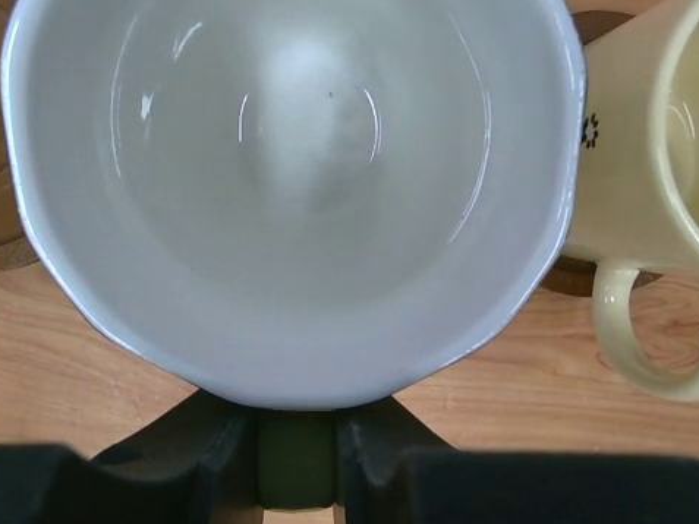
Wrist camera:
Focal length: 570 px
Q1. How far apart, point to point, are pixel <283, 338> and pixel <301, 316>? Use metres.
A1. around 0.006 meters

Q2. How far apart, point to point, are pixel <213, 365> and pixel <510, 354>? Use metres.
A2. around 0.177 meters

Q3. How far apart, point to point, are pixel <434, 302> and pixel <220, 98>? Use metres.
A3. around 0.059 meters

Q4. pixel <510, 354> or pixel <538, 496> nearer to camera
A4. pixel <538, 496>

Q5. Where along the depth axis is pixel <220, 98>, counting from the camera? Use metres.
A5. around 0.113 meters

